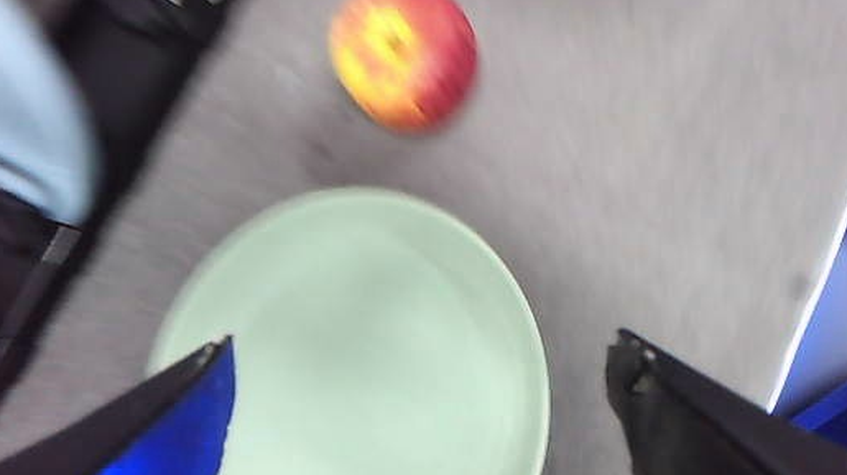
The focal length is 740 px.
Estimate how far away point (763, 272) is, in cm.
34.4
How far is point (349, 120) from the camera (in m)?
0.433
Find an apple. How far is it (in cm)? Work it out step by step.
Location: (403, 50)
Endpoints: (355, 101), (456, 2)
Size in the image = √((456 − 355)² + (101 − 2)²) = 141 px
True size ≈ 6.9 cm
Distance from the camera = focal length × true size ÷ size in the image = 740 × 6.9 ÷ 141 = 36.2 cm
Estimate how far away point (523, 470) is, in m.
0.331
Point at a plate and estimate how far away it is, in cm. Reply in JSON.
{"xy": [362, 387], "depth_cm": 37.4}
